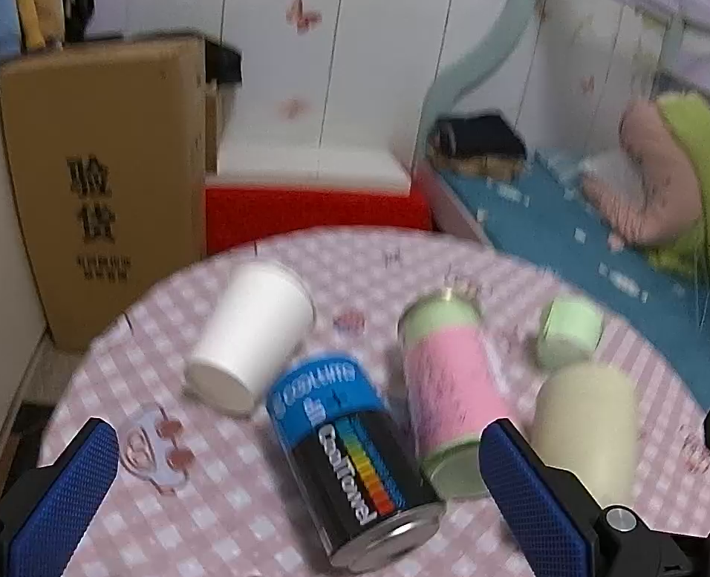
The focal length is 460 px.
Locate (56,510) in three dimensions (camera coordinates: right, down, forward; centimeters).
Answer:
(-5.9, 4.5, 6.9)

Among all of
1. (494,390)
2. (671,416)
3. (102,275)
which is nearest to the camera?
(494,390)

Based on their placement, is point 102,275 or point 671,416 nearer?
point 671,416

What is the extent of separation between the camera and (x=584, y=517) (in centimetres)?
7.1

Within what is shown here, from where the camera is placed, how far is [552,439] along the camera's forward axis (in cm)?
24.5

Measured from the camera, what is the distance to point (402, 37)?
1.465m

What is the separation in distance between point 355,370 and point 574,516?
0.632ft

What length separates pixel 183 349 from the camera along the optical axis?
0.329 m

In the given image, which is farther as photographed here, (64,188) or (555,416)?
(64,188)

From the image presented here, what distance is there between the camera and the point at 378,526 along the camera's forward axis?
0.600 feet

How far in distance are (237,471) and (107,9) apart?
1528 millimetres

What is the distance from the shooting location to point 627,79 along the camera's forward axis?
5.392 feet

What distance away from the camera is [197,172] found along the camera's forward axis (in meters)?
1.076

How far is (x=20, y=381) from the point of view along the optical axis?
0.933 meters

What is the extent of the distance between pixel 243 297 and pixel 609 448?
0.250 meters

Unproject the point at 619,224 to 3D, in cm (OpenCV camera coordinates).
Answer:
(91.7, -21.7, 137.2)

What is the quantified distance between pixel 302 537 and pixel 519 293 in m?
0.341

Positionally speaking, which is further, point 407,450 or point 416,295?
point 416,295

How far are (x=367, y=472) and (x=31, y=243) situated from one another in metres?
1.107

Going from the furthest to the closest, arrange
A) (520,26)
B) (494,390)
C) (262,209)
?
1. (520,26)
2. (262,209)
3. (494,390)

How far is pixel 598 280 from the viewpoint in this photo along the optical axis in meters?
1.107

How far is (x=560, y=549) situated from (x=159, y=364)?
1.002 ft

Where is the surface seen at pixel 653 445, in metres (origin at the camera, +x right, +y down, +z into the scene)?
(0.262, 0.132, 0.314)
